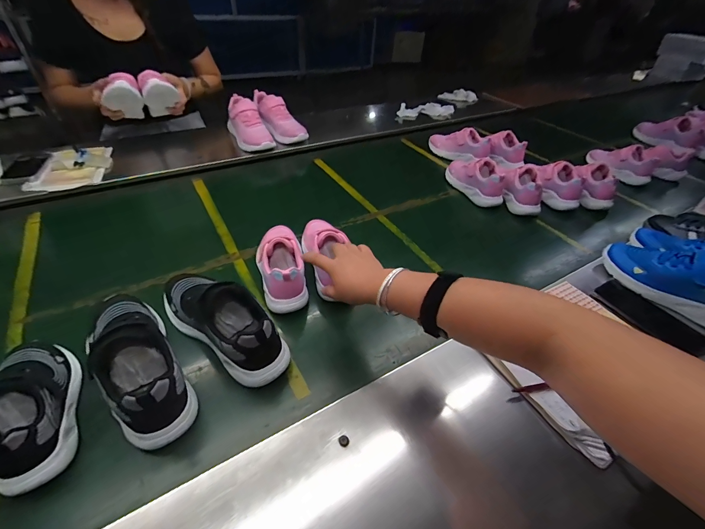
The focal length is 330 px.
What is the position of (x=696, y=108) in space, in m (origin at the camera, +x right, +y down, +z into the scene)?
(1.633, -0.739, 1.566)

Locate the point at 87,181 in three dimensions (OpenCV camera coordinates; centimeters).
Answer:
(-63.8, -20.0, 79.6)

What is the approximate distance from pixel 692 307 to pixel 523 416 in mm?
389

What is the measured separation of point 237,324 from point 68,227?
681 mm

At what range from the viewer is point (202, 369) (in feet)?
1.622

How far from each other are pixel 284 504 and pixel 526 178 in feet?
2.772

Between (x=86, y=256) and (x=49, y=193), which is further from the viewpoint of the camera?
(x=86, y=256)

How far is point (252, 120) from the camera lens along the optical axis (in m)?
0.973

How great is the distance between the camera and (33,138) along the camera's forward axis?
1.327m

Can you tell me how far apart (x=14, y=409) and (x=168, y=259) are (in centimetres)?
65.3

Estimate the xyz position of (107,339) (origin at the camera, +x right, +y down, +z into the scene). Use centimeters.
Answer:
(-29.5, 9.0, 39.9)

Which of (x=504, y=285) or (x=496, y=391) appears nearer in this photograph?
(x=504, y=285)

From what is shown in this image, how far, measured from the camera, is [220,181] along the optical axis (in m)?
1.084

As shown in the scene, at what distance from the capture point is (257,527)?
33.4 cm

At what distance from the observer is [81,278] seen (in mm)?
875

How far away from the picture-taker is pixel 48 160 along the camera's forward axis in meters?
0.841

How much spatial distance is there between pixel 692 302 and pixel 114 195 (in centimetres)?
128.5

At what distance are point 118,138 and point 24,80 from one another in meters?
0.626

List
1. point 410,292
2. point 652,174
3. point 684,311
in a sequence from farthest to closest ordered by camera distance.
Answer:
1. point 652,174
2. point 684,311
3. point 410,292

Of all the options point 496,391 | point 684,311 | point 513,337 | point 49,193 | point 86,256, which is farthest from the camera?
point 86,256

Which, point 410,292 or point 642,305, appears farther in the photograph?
point 642,305

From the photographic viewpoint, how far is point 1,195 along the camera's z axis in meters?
0.740

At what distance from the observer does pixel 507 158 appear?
99.5 centimetres
